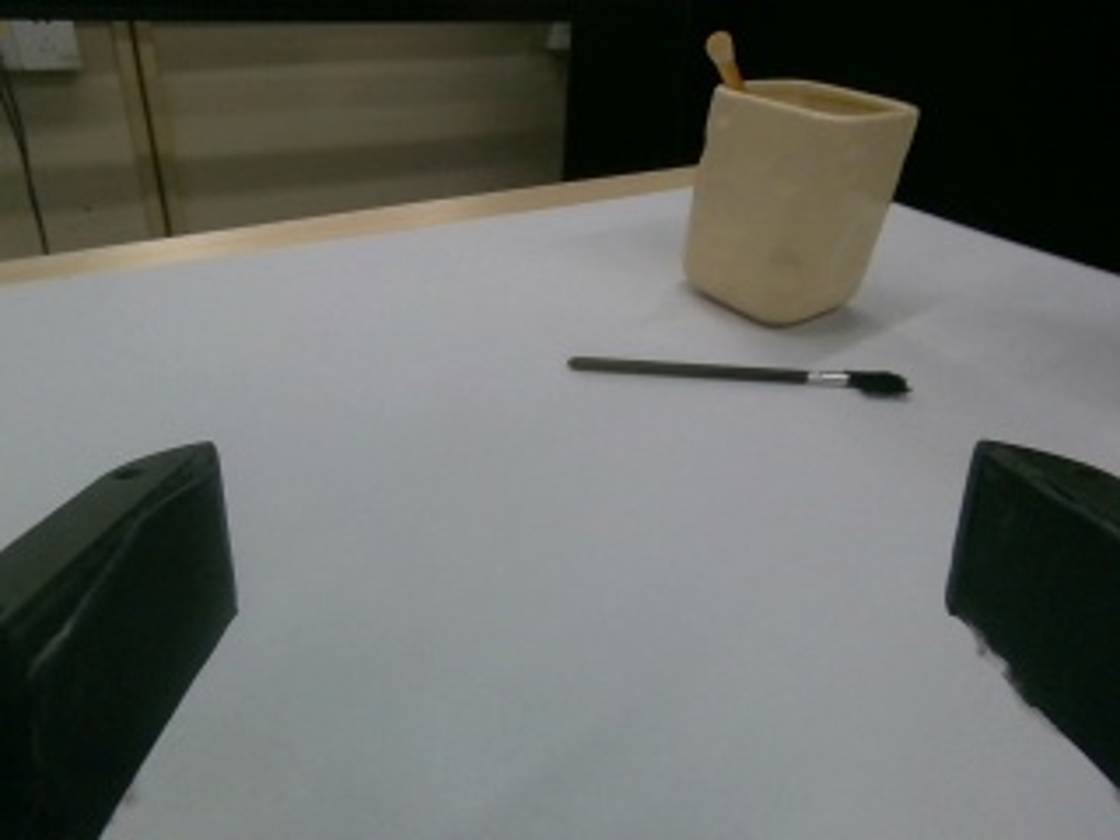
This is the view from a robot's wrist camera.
The width across the cup works out to 10 cm.
In the real scene, the cup located at [806, 138] and the makeup brush located at [719, 43] are separated by 6 cm, point to point.
Along the camera's viewing axis, the cup is 35 cm out.
